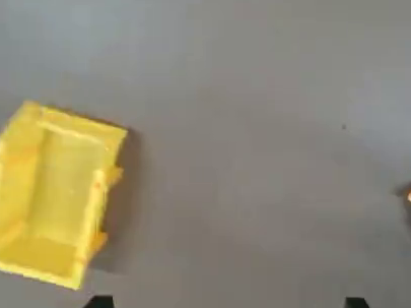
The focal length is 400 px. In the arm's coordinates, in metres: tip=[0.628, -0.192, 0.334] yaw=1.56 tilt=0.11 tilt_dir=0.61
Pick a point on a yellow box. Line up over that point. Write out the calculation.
Yellow box: at (47, 195)
Going straight down, the gripper lands at: (233, 159)
Gap right in the image ~ -0.229 m
Gap up in the image ~ -0.042 m
Image right, in the arm's axes = (cos(yaw), sin(yaw)) = (cos(1.56), sin(1.56)) = (0.011, 1.000)
Image up, in the arm's axes = (-sin(yaw), cos(yaw)) = (-1.000, 0.011)
Move = gap right * image right + gap up * image up = -0.229 * (0.011, 1.000) + (-0.042) * (-1.000, 0.011) = (0.039, -0.229) m
Goal = tip + move = (0.628, -0.192) + (0.039, -0.229) = (0.667, -0.421) m
Distance to move = sqrt(0.039**2 + (-0.229)**2) = 0.232 m
Lined up already (within 0.02 m)? 0.232 >= 0.02, so no
